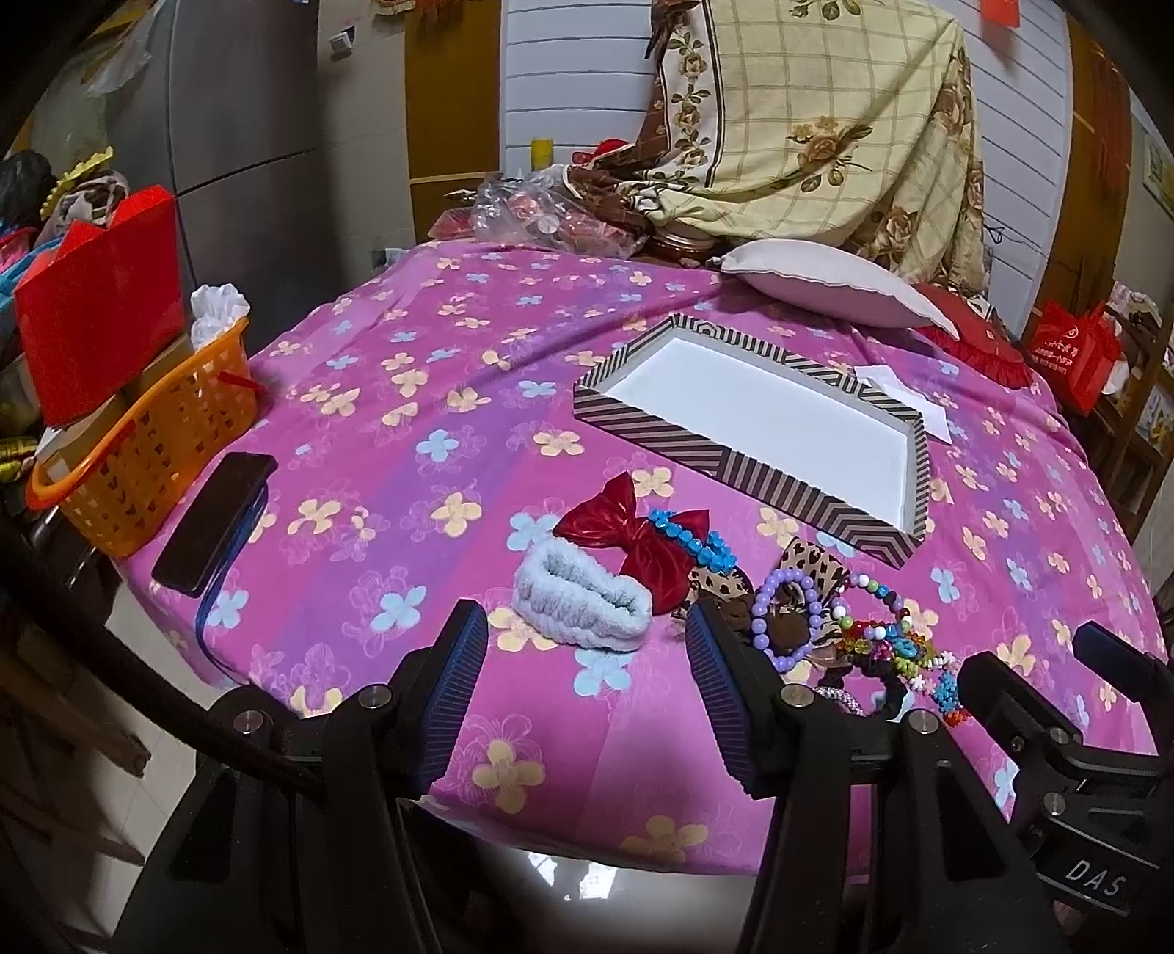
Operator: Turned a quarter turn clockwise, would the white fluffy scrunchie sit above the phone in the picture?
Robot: no
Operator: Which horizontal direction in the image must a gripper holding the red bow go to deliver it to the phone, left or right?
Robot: left
